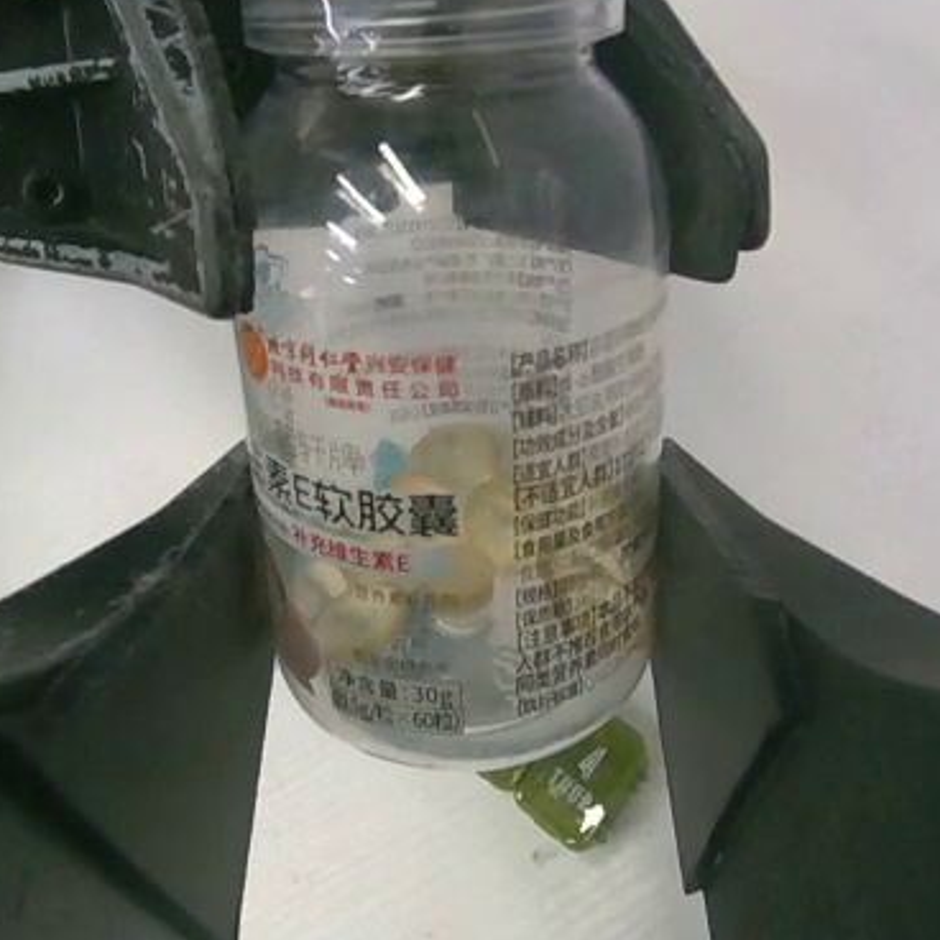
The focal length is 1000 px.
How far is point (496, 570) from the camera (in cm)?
10.8
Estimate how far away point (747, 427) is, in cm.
39.4
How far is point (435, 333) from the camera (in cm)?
9.9
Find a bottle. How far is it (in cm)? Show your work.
Position in the image: (453, 369)
Endpoints: (238, 327), (660, 324)
Size in the image = sqrt((660 - 238)**2 + (327 - 324)**2) = 422 px
Physical size ~ 4.6 cm
Distance from the camera = focal length * physical size / size in the image = 1000 * 4.6 / 422 = 10.9 cm
